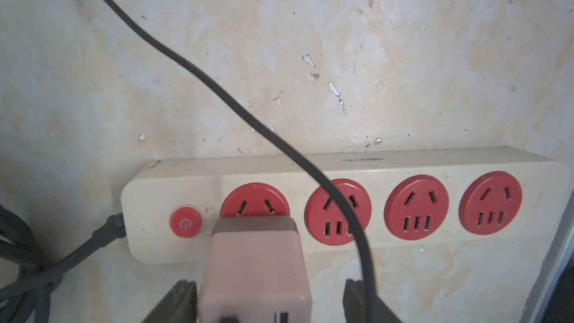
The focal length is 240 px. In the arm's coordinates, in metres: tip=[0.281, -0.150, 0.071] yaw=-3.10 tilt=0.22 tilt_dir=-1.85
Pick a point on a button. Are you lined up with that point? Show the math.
Button: pixel (187, 219)
Going straight down, the gripper lands at: (262, 285)
Error right in the picture ~ -0.036 m
Error up in the picture ~ 0.010 m
Picture right, in the arm's axes = (cos(yaw), sin(yaw)) = (cos(-3.10), sin(-3.10)) = (-0.999, -0.042)
Picture up, in the arm's axes = (-sin(yaw), cos(yaw)) = (0.042, -0.999)
Move = error right * picture right + error up * picture up = -0.036 * (-0.999, -0.042) + 0.010 * (0.042, -0.999) = (0.036, -0.008) m
Target = tip + move = (0.281, -0.150) + (0.036, -0.008) = (0.317, -0.158) m
Length of the move = sqrt(0.036**2 + (-0.008)**2) = 0.037 m
Lined up (within 0.02 m)? 0.037 >= 0.02, so no
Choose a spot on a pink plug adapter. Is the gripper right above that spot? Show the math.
Pink plug adapter: pixel (254, 288)
Going straight down, the gripper lands at: (262, 285)
Error right in the picture ~ -0.004 m
Error up in the picture ~ 0.012 m
Picture right, in the arm's axes = (cos(yaw), sin(yaw)) = (cos(-3.10), sin(-3.10)) = (-0.999, -0.042)
Picture up, in the arm's axes = (-sin(yaw), cos(yaw)) = (0.042, -0.999)
Move = error right * picture right + error up * picture up = -0.004 * (-0.999, -0.042) + 0.012 * (0.042, -0.999) = (0.005, -0.012) m
Target = tip + move = (0.281, -0.150) + (0.005, -0.012) = (0.286, -0.162) m
Length of the move = sqrt(0.005**2 + (-0.012)**2) = 0.013 m
Lined up (within 0.02 m)? 0.013 < 0.02, so yes
